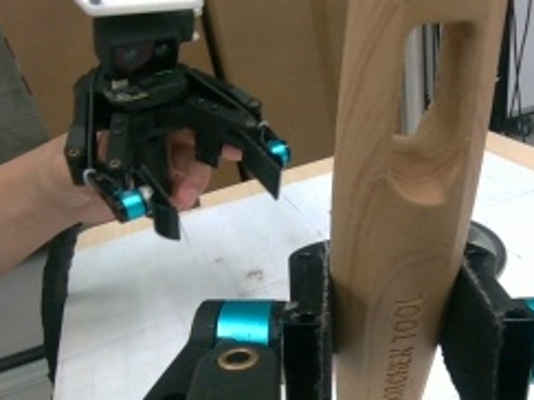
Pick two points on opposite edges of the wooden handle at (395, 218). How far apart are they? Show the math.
True size ≈ 2.3 cm
Opposite edges: (332, 211), (465, 226)
Size in pixels = √((465 - 332)² + (226 - 211)²) = 134 px
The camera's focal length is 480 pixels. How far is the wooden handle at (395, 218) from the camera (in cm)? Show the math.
Depth = focal length × true size / size in pixels = 480 × 2.3 / 134 = 8.2 cm
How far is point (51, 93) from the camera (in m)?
1.562
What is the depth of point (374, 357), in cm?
10.0
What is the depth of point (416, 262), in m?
0.085
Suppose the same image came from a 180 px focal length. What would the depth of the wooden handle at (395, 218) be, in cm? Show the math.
Depth = focal length × true size / size in pixels = 180 × 2.3 / 134 = 3.1 cm
